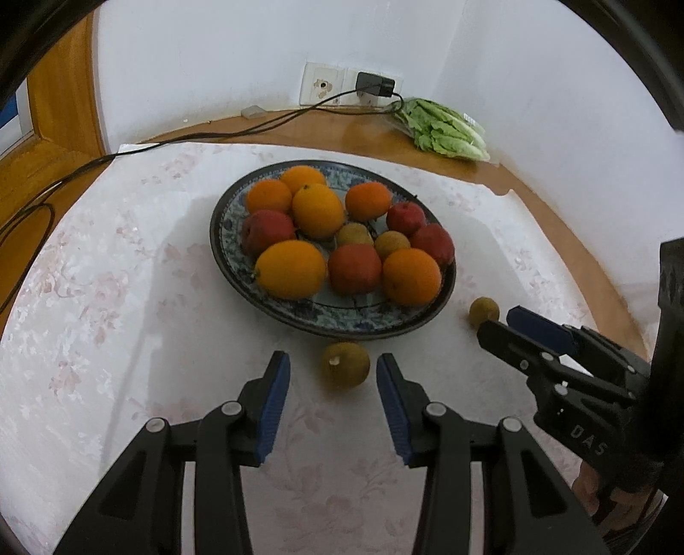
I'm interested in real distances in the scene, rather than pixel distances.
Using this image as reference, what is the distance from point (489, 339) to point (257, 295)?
13.3cm

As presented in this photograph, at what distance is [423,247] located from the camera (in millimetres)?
161

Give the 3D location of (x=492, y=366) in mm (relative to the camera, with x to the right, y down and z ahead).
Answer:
(113, 52, 154)

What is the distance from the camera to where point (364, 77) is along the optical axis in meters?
0.372

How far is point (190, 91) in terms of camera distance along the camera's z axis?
0.821 ft

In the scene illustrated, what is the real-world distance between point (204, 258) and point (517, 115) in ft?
2.267

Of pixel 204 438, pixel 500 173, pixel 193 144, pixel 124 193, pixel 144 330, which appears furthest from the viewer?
pixel 500 173

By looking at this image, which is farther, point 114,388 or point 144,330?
point 144,330

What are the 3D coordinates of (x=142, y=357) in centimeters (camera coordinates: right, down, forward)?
(-10.1, 3.5, 11.2)

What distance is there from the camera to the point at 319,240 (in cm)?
17.6

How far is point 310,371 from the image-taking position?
0.431ft

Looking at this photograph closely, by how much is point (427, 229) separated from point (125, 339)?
0.200 m

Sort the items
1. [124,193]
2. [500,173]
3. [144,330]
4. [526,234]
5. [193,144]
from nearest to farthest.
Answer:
[144,330] < [124,193] < [193,144] < [526,234] < [500,173]

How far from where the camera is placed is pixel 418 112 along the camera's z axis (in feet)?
1.194

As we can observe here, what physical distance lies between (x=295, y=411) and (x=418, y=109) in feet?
1.589

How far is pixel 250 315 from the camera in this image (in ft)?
0.465

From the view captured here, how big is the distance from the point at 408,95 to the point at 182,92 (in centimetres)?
51.3

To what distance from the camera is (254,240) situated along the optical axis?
0.455 ft

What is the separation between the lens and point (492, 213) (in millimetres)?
282

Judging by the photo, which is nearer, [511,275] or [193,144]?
[511,275]

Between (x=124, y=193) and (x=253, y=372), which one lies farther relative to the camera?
(x=124, y=193)

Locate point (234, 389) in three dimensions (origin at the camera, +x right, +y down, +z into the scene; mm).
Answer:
(-47, 48, 117)

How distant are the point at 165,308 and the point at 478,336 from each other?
0.608 feet
